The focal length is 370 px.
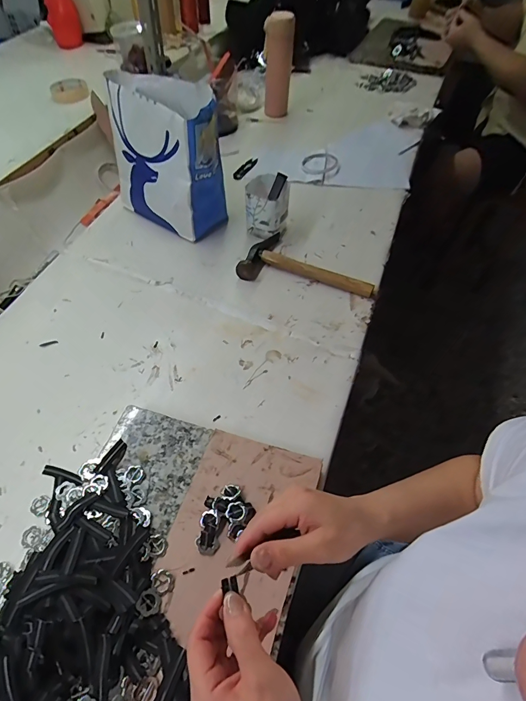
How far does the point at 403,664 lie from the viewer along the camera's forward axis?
22.5cm

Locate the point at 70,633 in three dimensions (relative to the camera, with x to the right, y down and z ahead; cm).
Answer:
(-18.1, 26.6, 29.8)

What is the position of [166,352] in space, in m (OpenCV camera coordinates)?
(-0.159, 0.009, 0.602)

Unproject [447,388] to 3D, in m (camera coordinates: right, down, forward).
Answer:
(0.684, 0.160, 1.443)

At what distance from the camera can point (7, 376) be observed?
21.85 inches

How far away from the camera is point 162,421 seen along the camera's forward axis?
49.1 centimetres

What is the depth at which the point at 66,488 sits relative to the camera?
0.44 metres

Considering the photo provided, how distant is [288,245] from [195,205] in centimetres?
19.5

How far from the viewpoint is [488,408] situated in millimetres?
1371

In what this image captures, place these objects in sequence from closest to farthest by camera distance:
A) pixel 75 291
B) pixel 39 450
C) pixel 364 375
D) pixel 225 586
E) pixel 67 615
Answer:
1. pixel 225 586
2. pixel 67 615
3. pixel 39 450
4. pixel 75 291
5. pixel 364 375

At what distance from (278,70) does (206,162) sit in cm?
52.7

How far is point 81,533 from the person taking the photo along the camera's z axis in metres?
0.37

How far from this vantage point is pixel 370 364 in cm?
129.6

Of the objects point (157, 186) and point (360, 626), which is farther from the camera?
point (157, 186)

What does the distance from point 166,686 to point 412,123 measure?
1297mm

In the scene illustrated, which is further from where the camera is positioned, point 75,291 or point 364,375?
point 364,375

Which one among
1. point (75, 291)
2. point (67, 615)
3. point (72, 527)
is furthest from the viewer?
point (75, 291)

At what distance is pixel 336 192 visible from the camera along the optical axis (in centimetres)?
90.9

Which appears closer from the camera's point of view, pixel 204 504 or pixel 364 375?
pixel 204 504

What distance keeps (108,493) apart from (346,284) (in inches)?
20.45

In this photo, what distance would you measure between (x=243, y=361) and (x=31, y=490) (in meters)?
0.35

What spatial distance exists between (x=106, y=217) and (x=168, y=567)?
2.376 feet

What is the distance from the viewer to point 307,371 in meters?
0.59
